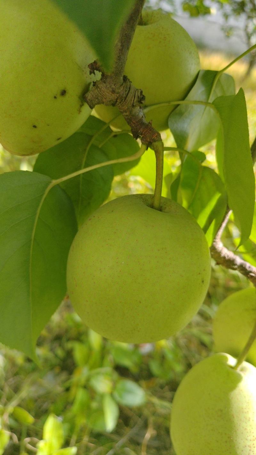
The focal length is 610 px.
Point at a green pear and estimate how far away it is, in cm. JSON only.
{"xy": [138, 269], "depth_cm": 27.4}
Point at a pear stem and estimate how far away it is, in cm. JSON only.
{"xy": [158, 173], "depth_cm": 29.5}
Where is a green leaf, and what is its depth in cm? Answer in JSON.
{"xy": [74, 162], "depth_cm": 34.6}
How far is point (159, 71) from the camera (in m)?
0.307
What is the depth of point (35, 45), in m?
0.253
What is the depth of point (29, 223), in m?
0.303
